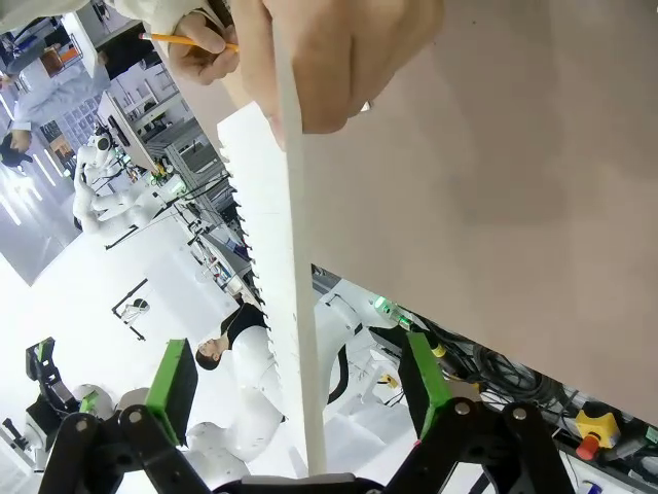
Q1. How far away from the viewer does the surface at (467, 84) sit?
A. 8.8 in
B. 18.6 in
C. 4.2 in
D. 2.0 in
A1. A

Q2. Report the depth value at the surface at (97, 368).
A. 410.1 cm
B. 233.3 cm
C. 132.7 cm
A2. B

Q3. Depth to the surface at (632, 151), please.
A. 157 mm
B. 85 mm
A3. A

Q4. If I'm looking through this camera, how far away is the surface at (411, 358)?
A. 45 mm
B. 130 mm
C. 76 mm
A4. B

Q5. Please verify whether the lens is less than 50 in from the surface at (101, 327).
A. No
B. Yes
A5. A

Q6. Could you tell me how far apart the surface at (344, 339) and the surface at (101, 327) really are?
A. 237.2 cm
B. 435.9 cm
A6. A

